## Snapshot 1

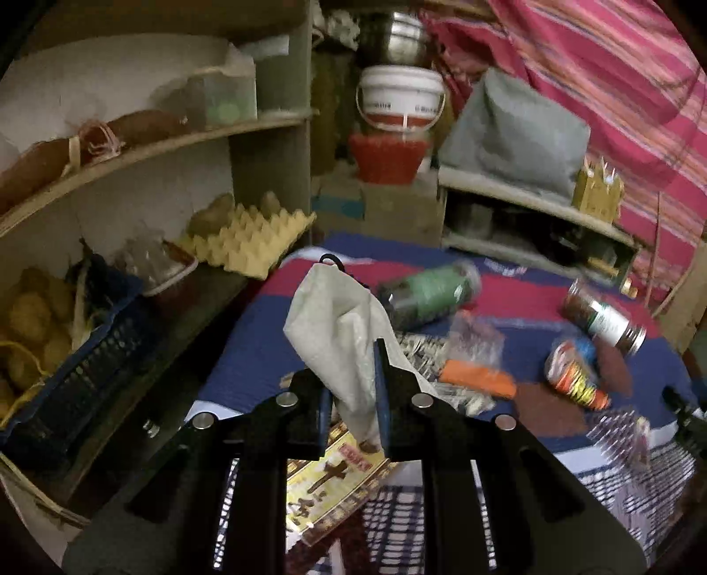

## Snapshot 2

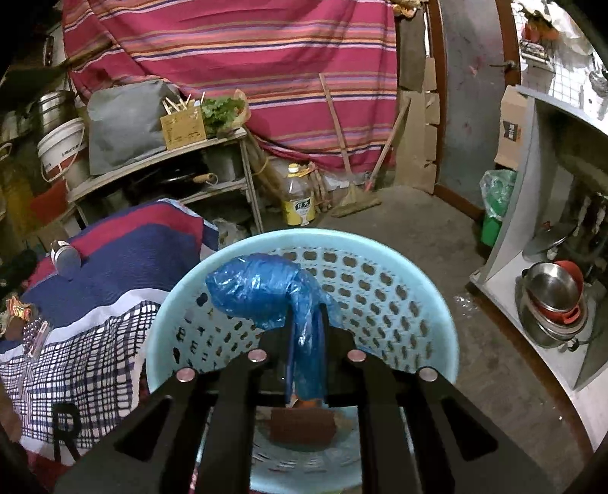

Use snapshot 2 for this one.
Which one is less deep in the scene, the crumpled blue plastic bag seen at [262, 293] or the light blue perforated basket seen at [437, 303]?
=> The crumpled blue plastic bag.
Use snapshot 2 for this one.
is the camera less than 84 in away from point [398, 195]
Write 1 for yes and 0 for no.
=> 1
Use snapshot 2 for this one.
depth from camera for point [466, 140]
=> About 39.8 in.
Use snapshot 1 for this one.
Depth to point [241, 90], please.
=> About 16.3 in.
